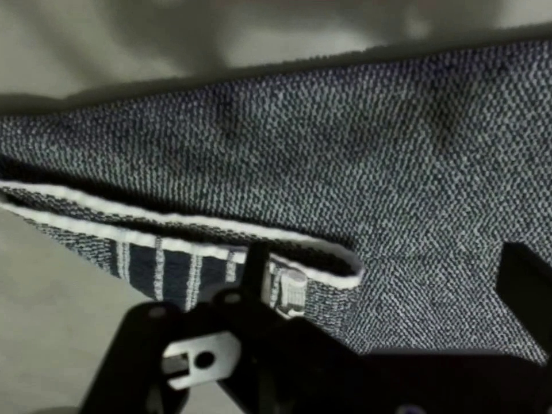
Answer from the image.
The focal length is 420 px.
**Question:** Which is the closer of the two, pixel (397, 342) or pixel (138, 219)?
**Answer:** Pixel (138, 219)

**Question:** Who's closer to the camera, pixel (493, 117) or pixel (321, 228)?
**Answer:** Pixel (493, 117)

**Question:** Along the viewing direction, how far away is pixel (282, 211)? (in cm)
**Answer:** 22.7 cm

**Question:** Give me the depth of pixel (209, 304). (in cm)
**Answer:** 11.6 cm

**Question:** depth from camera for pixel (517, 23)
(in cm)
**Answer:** 18.3 cm

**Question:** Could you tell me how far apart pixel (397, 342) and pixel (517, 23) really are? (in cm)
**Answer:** 20.4 cm

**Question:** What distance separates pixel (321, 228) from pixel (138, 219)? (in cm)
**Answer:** 9.8 cm

